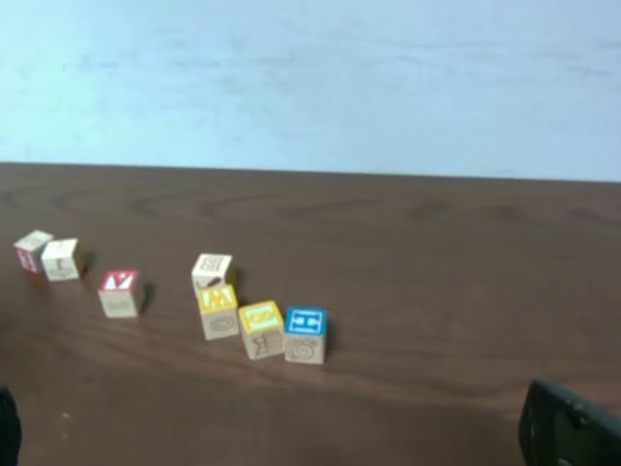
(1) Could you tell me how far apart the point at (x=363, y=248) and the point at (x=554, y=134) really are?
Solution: 25.5cm
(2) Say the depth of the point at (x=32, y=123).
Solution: 67.1cm
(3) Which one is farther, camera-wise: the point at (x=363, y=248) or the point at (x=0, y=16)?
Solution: The point at (x=0, y=16)
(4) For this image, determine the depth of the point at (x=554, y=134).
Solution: 57.8cm
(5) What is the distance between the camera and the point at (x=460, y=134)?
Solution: 59.3cm
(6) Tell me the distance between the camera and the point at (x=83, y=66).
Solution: 61.5cm
